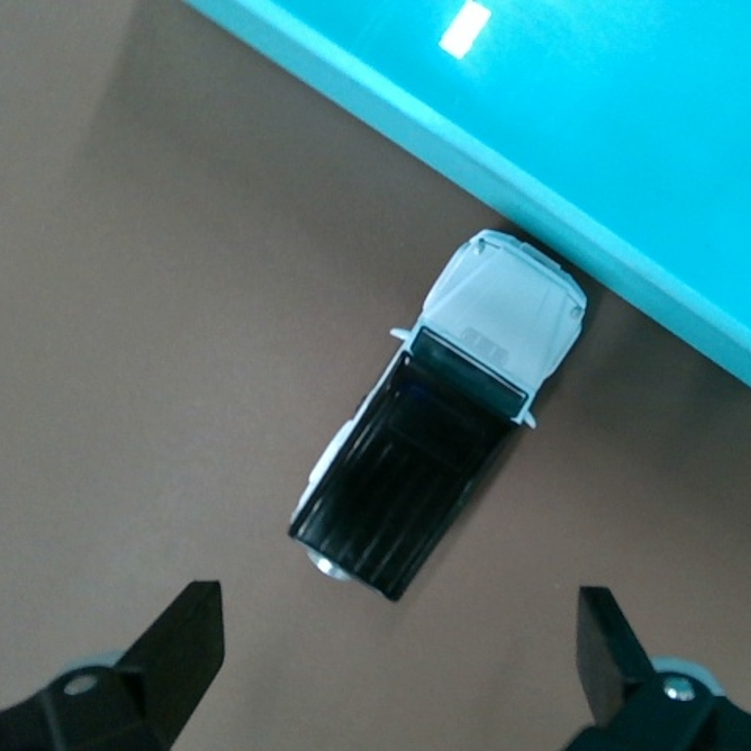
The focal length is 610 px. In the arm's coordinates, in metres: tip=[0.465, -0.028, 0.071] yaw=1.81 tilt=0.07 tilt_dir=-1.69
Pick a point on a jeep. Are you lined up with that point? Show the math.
Jeep: at (438, 420)
Going straight down, the gripper lands at: (416, 553)
Error right in the image ≈ 0.008 m
Error up in the image ≈ 0.043 m
Image right, in the arm's axes = (cos(yaw), sin(yaw)) = (cos(1.81), sin(1.81)) = (-0.237, 0.972)
Image up, in the arm's axes = (-sin(yaw), cos(yaw)) = (-0.972, -0.237)
Move = error right * image right + error up * image up = 0.008 * (-0.237, 0.972) + 0.043 * (-0.972, -0.237) = (-0.044, -0.002) m
New position = tip + move = (0.465, -0.028) + (-0.044, -0.002) = (0.421, -0.030) m
Length of the move = sqrt((-0.044)^2 + (-0.002)^2) = 0.044 m
Lined up (within 0.02 m)? 0.044 >= 0.02, so no
